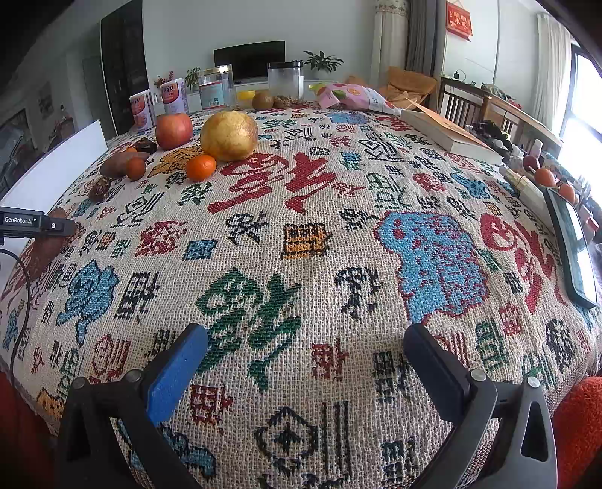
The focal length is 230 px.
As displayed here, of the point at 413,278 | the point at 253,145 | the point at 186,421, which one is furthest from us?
the point at 253,145

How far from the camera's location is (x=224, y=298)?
0.127m

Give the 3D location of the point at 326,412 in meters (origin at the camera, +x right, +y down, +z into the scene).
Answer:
(0.010, 0.068, 0.086)

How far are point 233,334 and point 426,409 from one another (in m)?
0.106

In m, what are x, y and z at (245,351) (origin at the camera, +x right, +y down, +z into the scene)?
(-0.029, 0.045, 0.105)

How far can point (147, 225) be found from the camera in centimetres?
17.3

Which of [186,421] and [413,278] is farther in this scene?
[413,278]

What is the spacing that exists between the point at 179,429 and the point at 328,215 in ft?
0.556

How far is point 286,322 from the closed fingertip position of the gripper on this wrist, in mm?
18

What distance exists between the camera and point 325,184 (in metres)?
0.208

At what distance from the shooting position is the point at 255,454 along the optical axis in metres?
0.072

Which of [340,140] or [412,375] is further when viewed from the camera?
[340,140]

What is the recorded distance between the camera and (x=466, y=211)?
7.35 inches

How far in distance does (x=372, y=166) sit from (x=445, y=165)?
123 mm

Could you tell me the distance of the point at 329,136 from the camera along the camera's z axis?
304 millimetres

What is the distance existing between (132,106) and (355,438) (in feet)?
2.509

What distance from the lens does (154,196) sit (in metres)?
0.207

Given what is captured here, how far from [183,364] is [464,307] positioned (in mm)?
156

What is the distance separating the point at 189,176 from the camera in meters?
0.214

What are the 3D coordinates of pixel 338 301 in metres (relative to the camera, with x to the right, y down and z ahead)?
(0.019, 0.023, 0.125)

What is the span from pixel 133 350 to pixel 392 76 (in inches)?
105.54

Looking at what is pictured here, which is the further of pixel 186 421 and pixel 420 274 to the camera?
pixel 420 274

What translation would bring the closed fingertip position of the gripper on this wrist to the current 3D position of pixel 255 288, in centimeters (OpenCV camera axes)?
(-2.9, -1.9, 0.2)

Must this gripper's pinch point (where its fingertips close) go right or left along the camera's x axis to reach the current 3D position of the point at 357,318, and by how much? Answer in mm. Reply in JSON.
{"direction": "right", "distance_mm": 27}

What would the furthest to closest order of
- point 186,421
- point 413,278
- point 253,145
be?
1. point 253,145
2. point 413,278
3. point 186,421

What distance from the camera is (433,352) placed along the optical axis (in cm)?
7.6

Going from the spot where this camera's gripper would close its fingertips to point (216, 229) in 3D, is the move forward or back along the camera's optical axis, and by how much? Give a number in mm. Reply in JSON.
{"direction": "forward", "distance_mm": 37}
